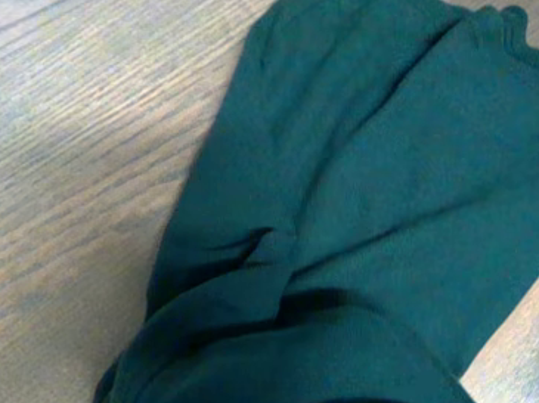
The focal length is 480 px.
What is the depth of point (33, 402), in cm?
28.5
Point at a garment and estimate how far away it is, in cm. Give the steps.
Position in the image: (411, 139)
Endpoints: (179, 204), (497, 326)
Size in pixels = sqrt((497 - 179)^2 + (326 - 204)^2) = 341 px
Actual size: about 20.5 cm
Distance from the camera = focal length * actual size / size in pixels = 480 * 20.5 / 341 = 28.9 cm
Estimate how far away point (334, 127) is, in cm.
32.4
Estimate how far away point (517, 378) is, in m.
0.266
